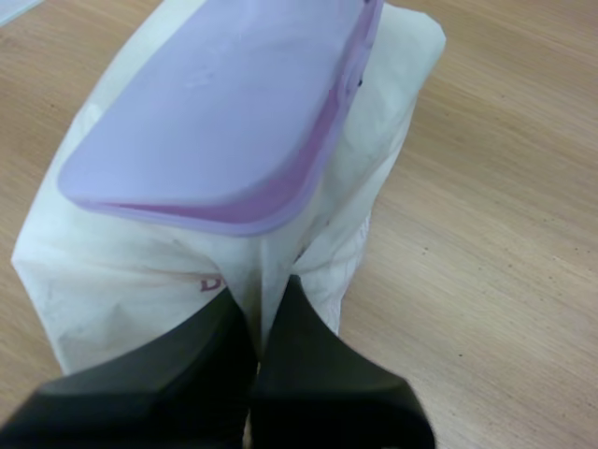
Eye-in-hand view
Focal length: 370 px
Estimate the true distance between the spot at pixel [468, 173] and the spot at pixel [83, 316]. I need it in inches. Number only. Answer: 8.1
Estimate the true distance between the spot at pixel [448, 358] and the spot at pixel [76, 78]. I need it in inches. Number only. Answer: 9.6
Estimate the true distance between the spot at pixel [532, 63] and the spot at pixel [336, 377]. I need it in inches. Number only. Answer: 11.2
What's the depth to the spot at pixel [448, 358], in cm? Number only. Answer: 15.9
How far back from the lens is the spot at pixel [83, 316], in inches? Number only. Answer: 6.0
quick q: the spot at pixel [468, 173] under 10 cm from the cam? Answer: nope
